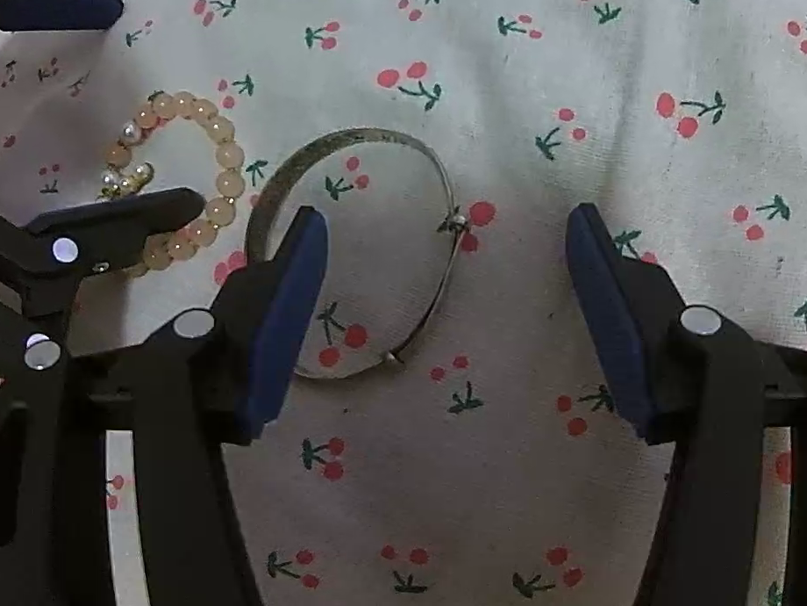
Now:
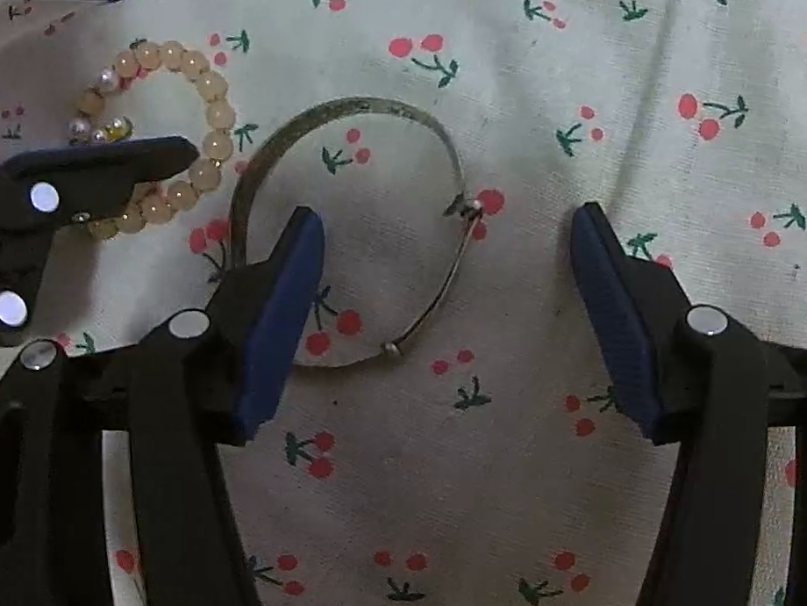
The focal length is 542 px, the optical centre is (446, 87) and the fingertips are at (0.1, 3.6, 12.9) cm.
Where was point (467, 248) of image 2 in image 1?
[457, 259]
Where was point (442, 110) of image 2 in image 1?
[429, 132]
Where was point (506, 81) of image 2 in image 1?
[488, 98]
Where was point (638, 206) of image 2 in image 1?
[621, 206]
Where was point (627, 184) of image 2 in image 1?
[610, 185]
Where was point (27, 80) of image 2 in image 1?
[59, 137]
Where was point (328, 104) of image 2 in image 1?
[326, 137]
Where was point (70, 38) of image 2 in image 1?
[93, 94]
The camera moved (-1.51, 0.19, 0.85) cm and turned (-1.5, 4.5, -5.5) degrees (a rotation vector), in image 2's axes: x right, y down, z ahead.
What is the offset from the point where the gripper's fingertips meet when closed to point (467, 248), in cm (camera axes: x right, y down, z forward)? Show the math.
Match in image 1: (457, 259)
Lens distortion: small
With the camera's turn undone = (457, 259) rotated by (1.5, -4.5, 5.5) degrees = (399, 242)
Parallax in x = 399 - 467 = -68 px
Pixels from centre = 399 - 446 = -47 px
Depth = (focal length · move right - pixels from centre · move ahead) / parallax = (542 · (-1.51) - (-47) · 0.85) / (-68) = (-818.42 - (-39.95)) / (-68) = -778.47 / (-68) = 11.4 cm
Right of the camera = (x - centre x) · depth / focal length = (467 - 446) · 11.4 / 542 = 0.4 cm
Down from the camera = (y - centre y) · depth / focal length = (248 - 87) · 11.4 / 542 = 3.4 cm
Offset = (right, down, depth) - fingertips = (0.4, 3.4, 11.4) - (0.1, 3.6, 12.9) = (0.3, -0.2, -1.5) cm
Between the fingers? yes
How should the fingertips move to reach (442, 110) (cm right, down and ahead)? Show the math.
Match in image 1: (429, 132)
Lens distortion: small
With the camera's turn undone = (429, 132) rotated by (1.5, -4.5, 5.5) degrees = (383, 114)
Parallax in x = 383 - 442 = -59 px
Pixels from centre = 383 - 446 = -63 px
Depth = (focal length · move right - pixels from centre · move ahead) / parallax = (542 · (-1.51) - (-63) · 0.85) / (-59) = (-818.42 - (-53.55)) / (-59) = -764.87 / (-59) = 13.0 cm
Right of the camera = (x - centre x) · depth / focal length = (442 - 446) · 13.0 / 542 = -0.1 cm
Down from the camera = (y - centre y) · depth / focal length = (110 - 87) · 13.0 / 542 = 0.6 cm
Offset = (right, down, depth) - fingertips = (-0.1, 0.6, 13.0) - (0.1, 3.6, 12.9) = (-0.2, -3.0, 0.1) cm
Between the fingers? no
